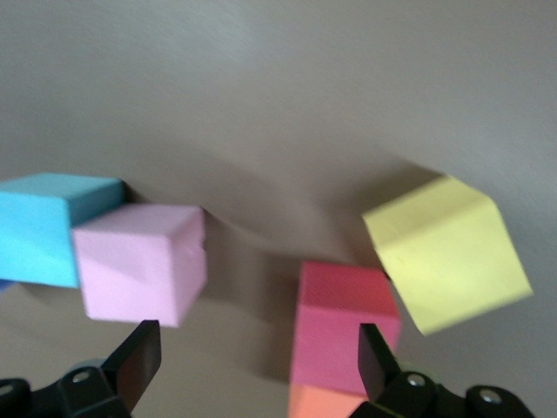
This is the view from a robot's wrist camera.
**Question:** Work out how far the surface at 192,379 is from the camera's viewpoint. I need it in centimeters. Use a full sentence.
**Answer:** From where the picture was taken, the surface at 192,379 is about 29.9 centimeters away.

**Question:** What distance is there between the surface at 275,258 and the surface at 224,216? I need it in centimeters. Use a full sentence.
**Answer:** A string stretched from the surface at 275,258 to the surface at 224,216 would measure 4.9 centimeters.

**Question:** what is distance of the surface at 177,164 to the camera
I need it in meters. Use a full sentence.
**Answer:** Measured from the camera, the surface at 177,164 is 0.241 meters away.

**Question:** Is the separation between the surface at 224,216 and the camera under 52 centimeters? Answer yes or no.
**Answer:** yes

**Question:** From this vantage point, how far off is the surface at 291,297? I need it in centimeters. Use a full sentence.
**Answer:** The surface at 291,297 appears at a camera distance of 26.5 centimeters.

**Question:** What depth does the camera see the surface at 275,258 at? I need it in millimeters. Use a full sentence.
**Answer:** From where the picture was taken, the surface at 275,258 is about 256 millimeters away.

